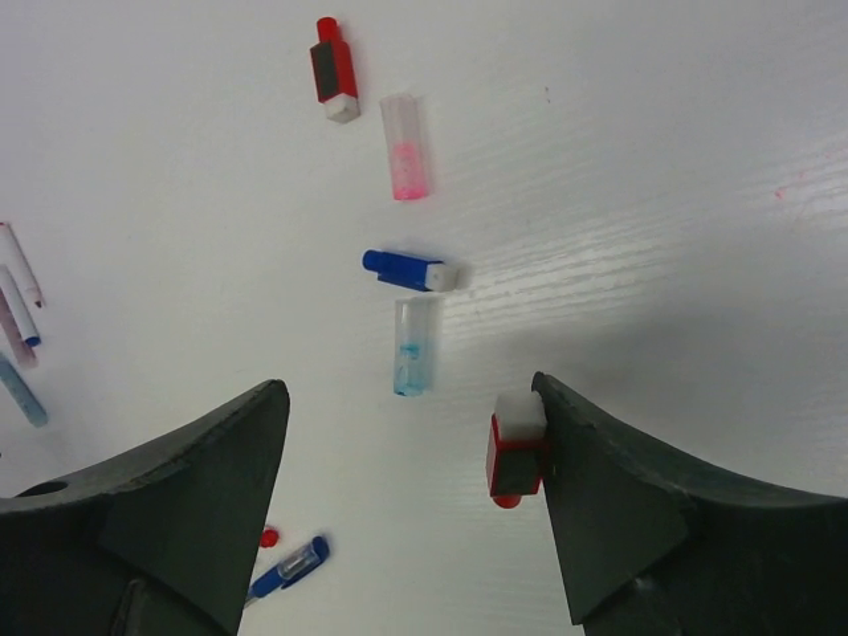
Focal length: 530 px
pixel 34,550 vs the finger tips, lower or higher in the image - lower
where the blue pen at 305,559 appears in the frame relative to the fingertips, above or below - below
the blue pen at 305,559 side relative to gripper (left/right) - left
